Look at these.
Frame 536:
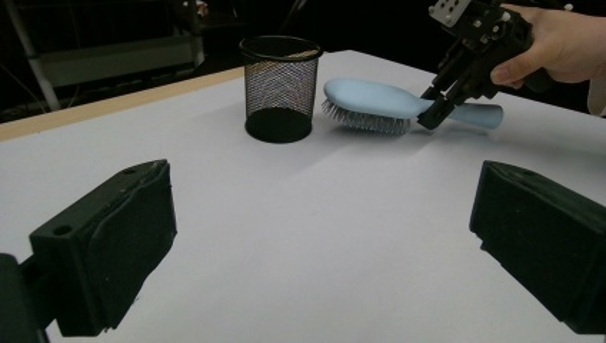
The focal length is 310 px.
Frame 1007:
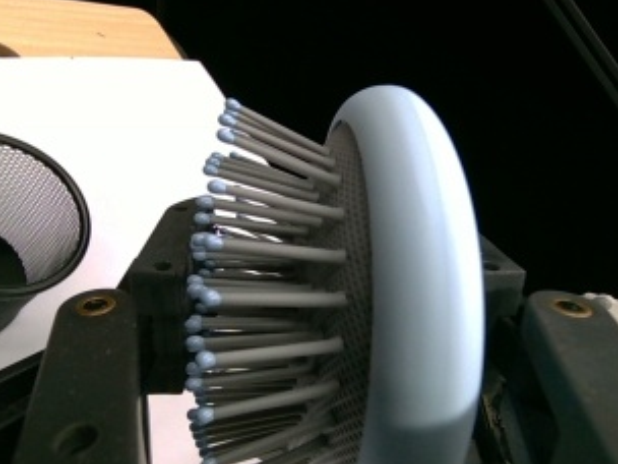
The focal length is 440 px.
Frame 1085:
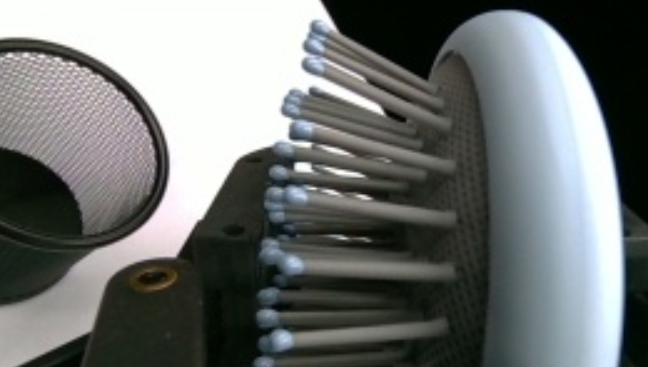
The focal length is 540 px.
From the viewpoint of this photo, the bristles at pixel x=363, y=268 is 80 mm away.
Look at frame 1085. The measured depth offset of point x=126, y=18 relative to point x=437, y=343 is 313 mm.
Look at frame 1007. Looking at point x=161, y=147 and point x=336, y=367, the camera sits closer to point x=336, y=367.
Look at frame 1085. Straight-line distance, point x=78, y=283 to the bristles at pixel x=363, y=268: 260 mm.
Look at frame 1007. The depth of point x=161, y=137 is 449 mm.
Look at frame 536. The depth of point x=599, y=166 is 366 mm.
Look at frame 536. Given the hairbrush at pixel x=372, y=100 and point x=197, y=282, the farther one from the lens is the hairbrush at pixel x=372, y=100.
